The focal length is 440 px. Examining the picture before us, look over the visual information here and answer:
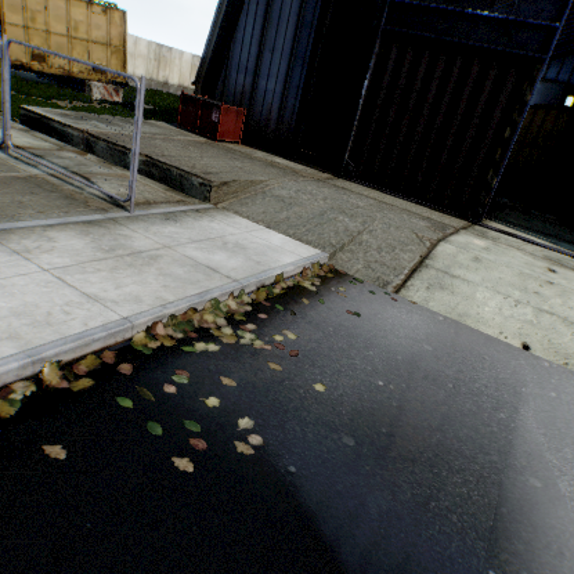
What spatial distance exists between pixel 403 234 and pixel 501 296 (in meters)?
2.48

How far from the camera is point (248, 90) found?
51.7ft

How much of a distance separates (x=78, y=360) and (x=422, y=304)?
5.48 meters

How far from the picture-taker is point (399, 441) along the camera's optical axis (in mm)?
4176

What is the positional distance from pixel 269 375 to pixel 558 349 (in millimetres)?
5052

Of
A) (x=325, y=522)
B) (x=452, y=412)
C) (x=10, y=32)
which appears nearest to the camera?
(x=325, y=522)

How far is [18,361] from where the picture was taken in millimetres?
3801

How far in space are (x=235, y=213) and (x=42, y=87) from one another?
16.4 metres

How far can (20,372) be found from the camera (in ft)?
12.6

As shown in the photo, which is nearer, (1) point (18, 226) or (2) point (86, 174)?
(1) point (18, 226)

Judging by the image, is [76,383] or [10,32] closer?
[76,383]

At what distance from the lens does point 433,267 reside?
8.52 m

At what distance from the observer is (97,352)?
4.45m

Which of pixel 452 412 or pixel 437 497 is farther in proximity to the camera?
pixel 452 412

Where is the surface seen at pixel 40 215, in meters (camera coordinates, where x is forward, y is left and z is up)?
(6.89, 3.66, 1.06)

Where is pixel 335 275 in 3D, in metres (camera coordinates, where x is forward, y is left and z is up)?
(7.96, -0.90, 0.19)

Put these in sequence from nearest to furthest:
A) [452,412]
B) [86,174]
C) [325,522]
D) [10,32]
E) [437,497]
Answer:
1. [325,522]
2. [437,497]
3. [452,412]
4. [86,174]
5. [10,32]

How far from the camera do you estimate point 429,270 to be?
8.44m

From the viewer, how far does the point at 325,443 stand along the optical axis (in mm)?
3952

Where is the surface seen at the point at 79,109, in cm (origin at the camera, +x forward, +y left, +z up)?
(1801, 807, 691)

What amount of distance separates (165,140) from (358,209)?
6.11 metres

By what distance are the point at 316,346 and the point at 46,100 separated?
1880 centimetres

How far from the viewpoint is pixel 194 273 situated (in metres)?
6.20
